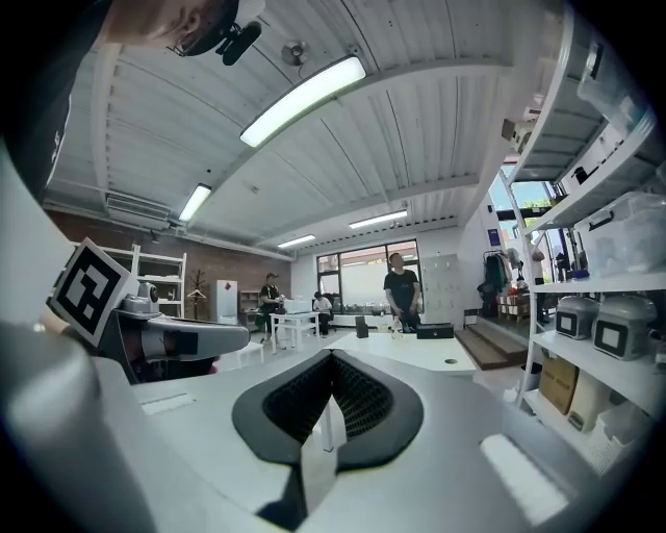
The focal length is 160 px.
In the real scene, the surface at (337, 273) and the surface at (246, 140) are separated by 4.45 m, point to point.
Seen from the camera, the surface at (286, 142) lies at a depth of 1.53 m.
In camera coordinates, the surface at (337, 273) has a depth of 5.25 m.
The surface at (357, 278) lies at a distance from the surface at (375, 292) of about 0.72 m.
